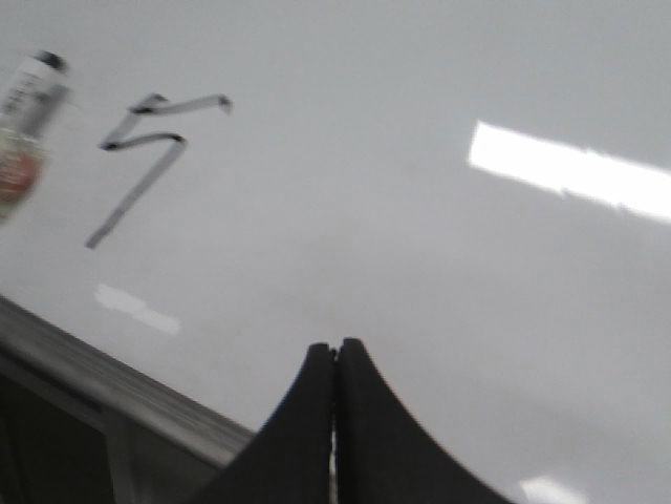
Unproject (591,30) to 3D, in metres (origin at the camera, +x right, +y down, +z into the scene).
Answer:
(0.115, -0.096, 0.236)

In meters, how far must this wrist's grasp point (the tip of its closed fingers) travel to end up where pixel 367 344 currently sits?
0.108

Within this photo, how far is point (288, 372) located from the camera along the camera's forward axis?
228 millimetres

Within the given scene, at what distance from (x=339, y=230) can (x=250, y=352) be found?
0.069m

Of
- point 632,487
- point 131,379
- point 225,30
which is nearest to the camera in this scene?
point 632,487

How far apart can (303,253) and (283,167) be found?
0.045m

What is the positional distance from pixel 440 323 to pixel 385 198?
62 mm

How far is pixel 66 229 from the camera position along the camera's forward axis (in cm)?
27.1

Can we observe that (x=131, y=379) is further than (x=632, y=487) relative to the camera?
Yes

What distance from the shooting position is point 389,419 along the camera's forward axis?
0.082 metres

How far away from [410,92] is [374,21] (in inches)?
1.82

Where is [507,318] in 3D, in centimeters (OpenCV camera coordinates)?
(7.0, 3.2, 21.4)

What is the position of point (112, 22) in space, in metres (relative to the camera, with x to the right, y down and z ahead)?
(-0.132, -0.127, 0.302)

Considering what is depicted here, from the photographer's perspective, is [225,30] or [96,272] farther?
[225,30]

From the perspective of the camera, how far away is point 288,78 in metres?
0.265

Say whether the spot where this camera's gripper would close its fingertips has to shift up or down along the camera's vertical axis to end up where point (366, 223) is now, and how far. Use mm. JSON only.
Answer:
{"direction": "up", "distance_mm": 40}

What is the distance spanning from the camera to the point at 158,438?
0.760 feet

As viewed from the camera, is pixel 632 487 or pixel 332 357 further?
pixel 632 487

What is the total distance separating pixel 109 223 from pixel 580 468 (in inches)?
9.49

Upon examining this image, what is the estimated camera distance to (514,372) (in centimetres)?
20.9

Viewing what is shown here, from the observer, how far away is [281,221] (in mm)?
247

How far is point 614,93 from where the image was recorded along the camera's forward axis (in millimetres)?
226

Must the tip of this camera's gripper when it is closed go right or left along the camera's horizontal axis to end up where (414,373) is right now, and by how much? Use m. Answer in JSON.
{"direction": "right", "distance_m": 0.031}

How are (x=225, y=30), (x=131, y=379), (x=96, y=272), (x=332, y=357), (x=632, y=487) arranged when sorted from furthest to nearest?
(x=225, y=30)
(x=96, y=272)
(x=131, y=379)
(x=632, y=487)
(x=332, y=357)

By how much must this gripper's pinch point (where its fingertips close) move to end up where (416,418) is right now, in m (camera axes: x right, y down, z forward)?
(0.031, 0.041, 0.096)

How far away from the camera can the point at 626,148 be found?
0.220 m

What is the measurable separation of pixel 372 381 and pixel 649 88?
20.4cm
